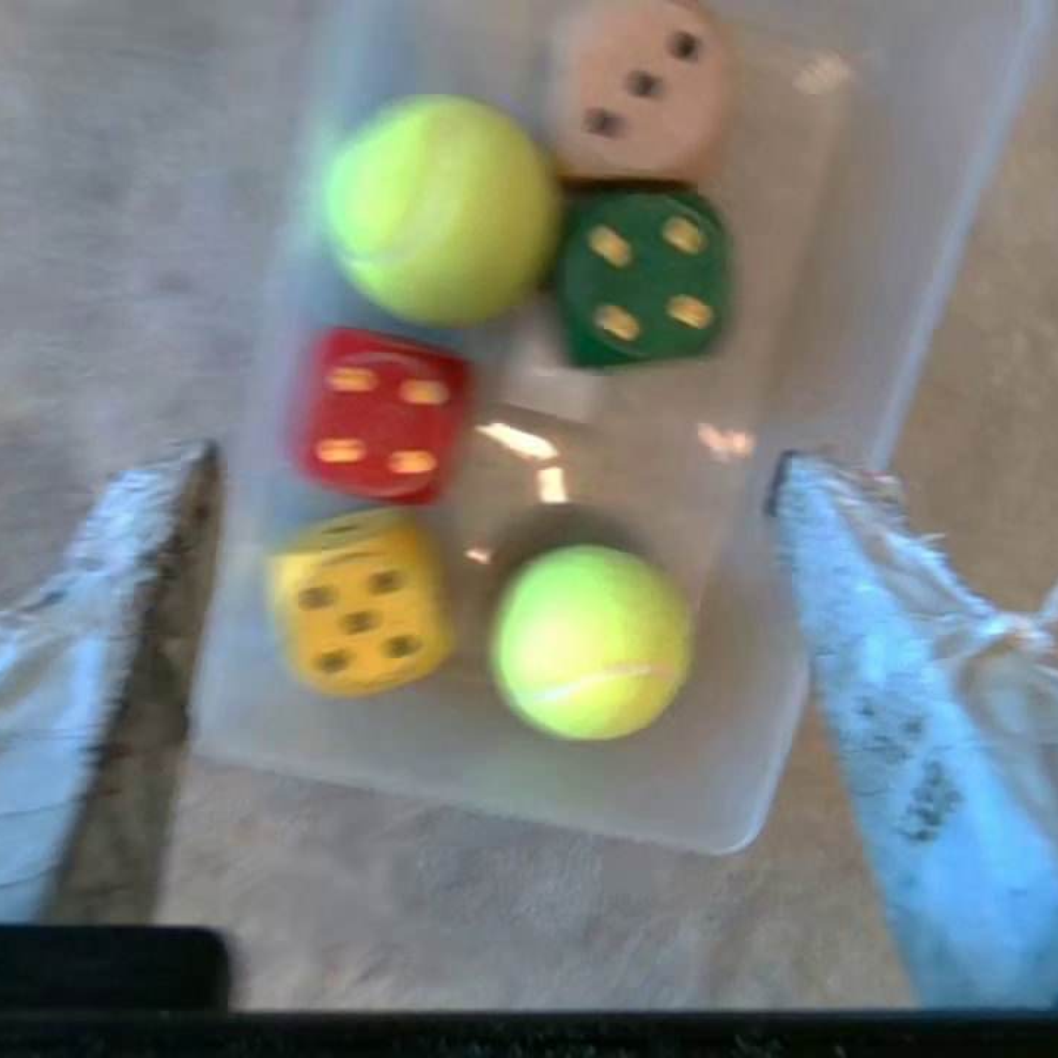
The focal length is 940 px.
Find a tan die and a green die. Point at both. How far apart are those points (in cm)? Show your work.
Tan die: pixel (641, 90), depth ≈ 27.6 cm
Green die: pixel (644, 274), depth ≈ 28.4 cm
Difference across the image ≈ 5.2 cm
Depth difference = 28.4 − 27.6 = 0.8 cm
Distance = √(difference across the image² + depth difference²) = √(5.2² + 0.8²) = 5.3 cm
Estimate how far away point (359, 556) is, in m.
0.303
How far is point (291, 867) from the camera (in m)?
0.381
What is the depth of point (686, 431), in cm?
34.7
